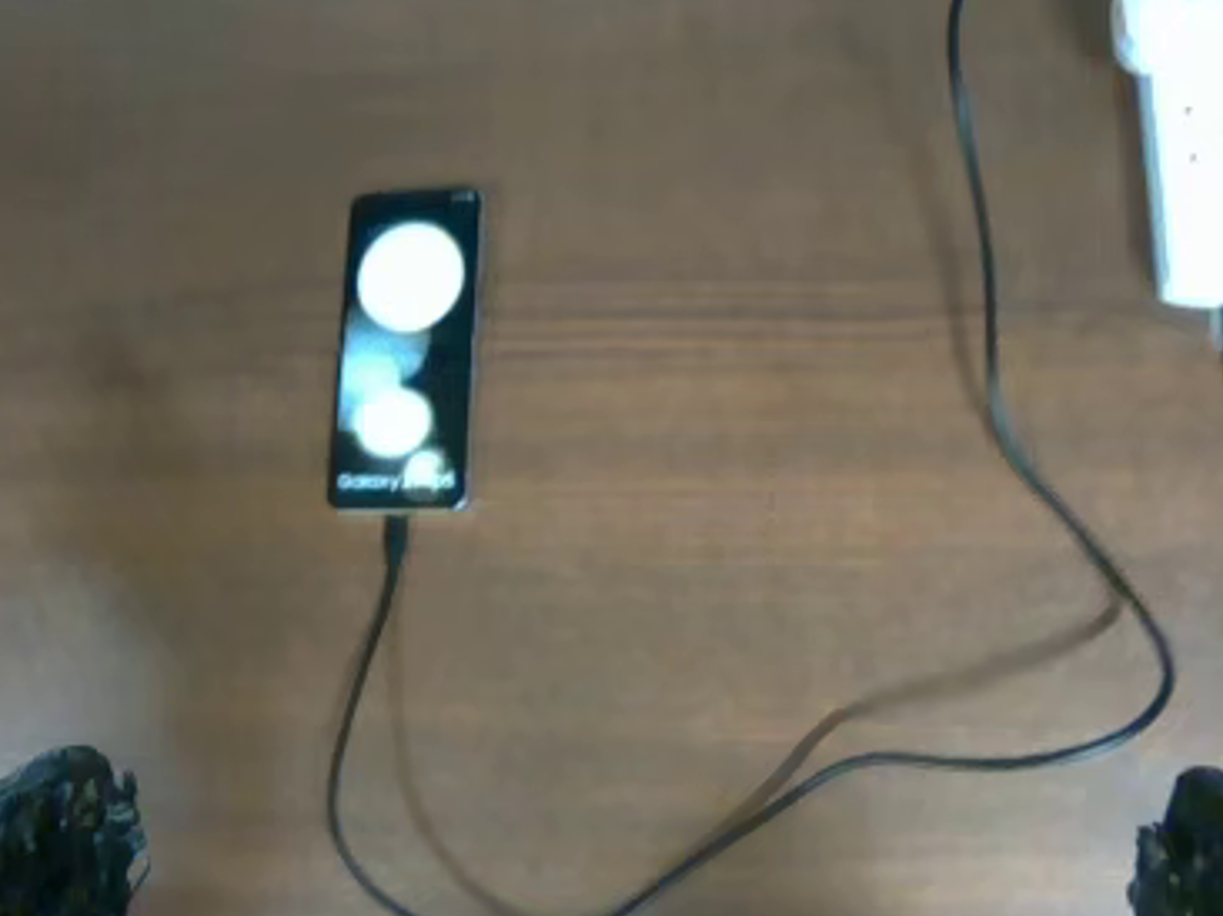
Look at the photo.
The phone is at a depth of 54.0 centimeters.
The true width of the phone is 7.0 centimeters.
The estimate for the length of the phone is 16.4 centimeters.
